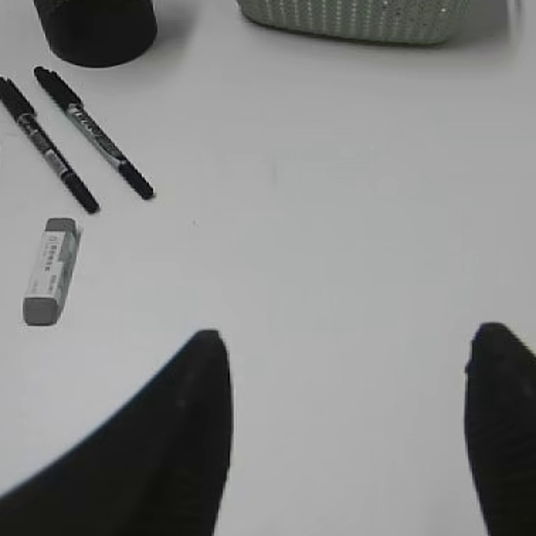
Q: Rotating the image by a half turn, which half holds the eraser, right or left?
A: right
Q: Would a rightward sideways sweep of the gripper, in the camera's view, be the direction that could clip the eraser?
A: no
